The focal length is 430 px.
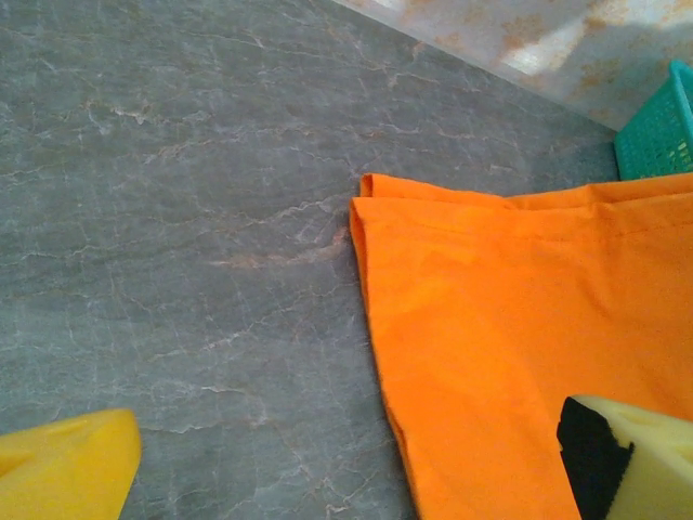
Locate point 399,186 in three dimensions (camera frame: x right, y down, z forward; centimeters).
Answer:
(4.8, -6.2, 35.5)

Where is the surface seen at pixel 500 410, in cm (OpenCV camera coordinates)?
(12.2, 11.4, 32.3)

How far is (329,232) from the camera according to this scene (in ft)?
1.06

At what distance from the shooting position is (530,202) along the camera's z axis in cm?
41.0

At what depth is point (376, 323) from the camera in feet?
1.01

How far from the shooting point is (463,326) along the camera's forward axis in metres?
0.34

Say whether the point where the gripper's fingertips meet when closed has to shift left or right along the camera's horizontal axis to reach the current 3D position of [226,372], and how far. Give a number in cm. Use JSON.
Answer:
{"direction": "left", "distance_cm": 7.0}

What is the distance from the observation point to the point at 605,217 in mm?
405

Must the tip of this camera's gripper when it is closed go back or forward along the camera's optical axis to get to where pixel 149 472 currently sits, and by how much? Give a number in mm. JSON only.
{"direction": "forward", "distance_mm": 125}

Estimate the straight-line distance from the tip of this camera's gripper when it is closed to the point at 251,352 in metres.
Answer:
0.18

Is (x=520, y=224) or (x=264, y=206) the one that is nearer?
(x=264, y=206)

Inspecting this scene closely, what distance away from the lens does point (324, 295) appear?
30.2 cm

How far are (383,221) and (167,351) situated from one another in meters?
0.18

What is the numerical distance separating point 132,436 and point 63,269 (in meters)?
0.18

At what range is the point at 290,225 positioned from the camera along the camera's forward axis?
312 millimetres

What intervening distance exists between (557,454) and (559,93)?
0.49 meters

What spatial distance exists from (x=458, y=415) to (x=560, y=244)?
7.93 inches

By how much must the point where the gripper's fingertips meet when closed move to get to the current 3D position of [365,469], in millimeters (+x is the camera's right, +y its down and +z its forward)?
(14, 97, 175)

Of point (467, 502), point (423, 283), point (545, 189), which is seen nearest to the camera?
point (467, 502)

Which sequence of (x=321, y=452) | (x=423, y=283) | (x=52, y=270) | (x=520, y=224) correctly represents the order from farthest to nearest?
(x=520, y=224), (x=423, y=283), (x=321, y=452), (x=52, y=270)

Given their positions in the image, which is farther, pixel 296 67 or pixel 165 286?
pixel 296 67

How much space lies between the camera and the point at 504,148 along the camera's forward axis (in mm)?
472

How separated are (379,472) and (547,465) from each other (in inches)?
5.51

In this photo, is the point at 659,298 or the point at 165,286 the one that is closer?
the point at 165,286

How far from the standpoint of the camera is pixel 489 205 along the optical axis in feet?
1.29

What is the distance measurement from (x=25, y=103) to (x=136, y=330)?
0.525 ft

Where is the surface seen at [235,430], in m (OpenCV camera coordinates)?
(-0.061, 0.098, 0.244)
